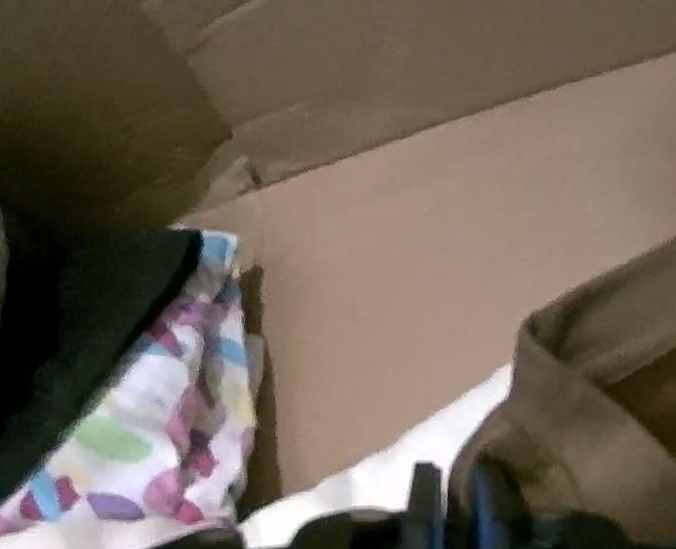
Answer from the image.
depth at the point at (174, 343): 21.5cm
more distant of the point at (338, 453) / the point at (509, 159): the point at (509, 159)
closer: the point at (525, 97) or the point at (226, 486): the point at (226, 486)
depth of the point at (182, 70): 27.2cm
distance from camera to the point at (403, 134): 29.3cm
true distance the point at (509, 159) to the point at (226, 486): 15.3cm
